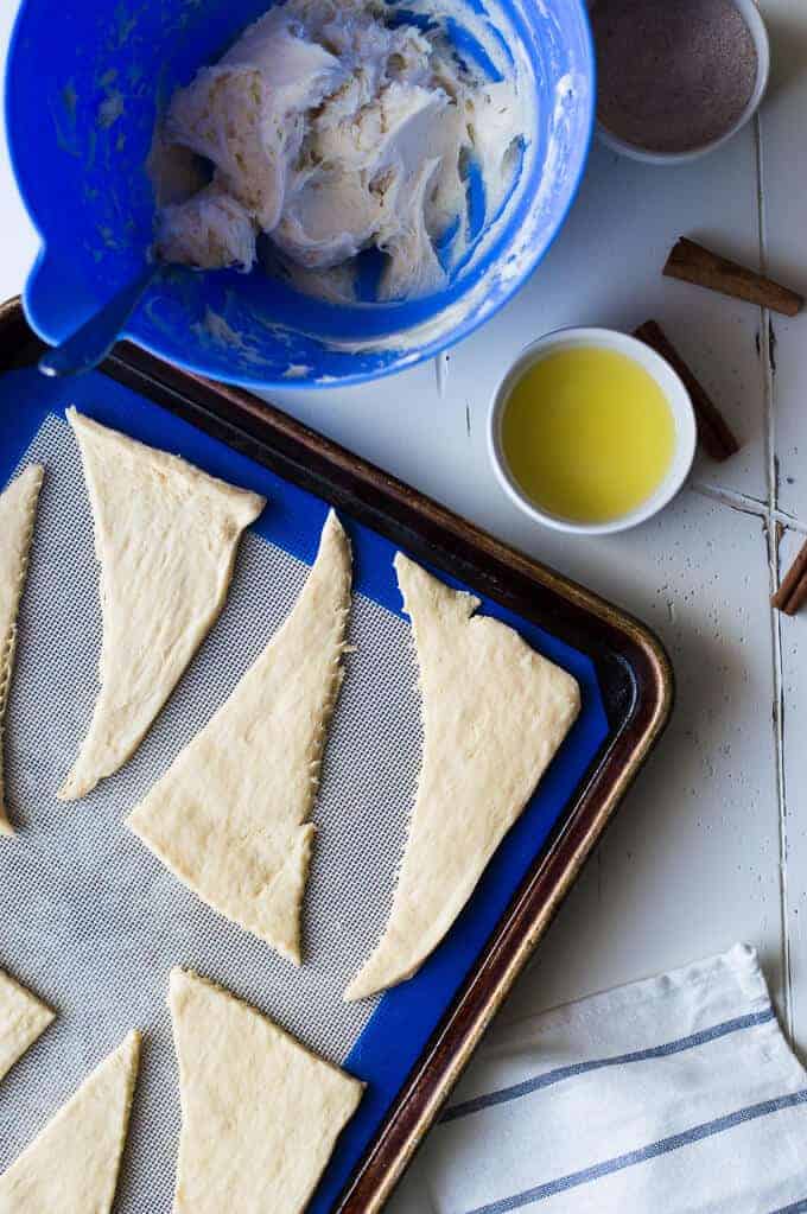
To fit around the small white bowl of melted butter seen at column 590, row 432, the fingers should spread 3.4 inches.
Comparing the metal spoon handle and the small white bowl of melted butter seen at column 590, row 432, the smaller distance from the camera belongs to the metal spoon handle.
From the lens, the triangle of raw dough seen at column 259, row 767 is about 30.9 inches away.
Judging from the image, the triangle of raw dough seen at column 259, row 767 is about 6.9 inches long.
